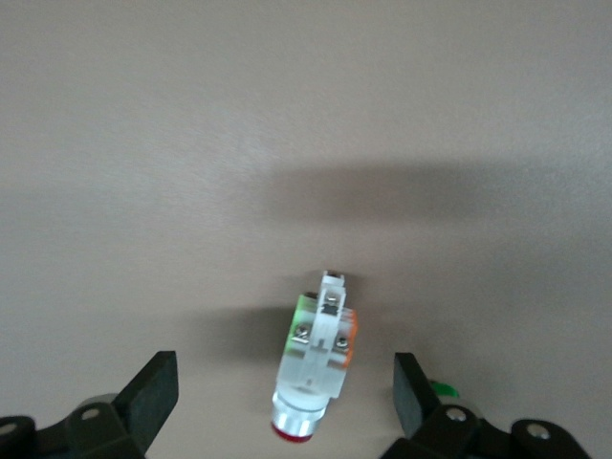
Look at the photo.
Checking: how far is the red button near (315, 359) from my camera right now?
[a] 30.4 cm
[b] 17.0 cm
[b] 17.0 cm
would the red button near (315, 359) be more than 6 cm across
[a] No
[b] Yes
[a] No
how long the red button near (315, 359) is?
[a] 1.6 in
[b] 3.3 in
[b] 3.3 in
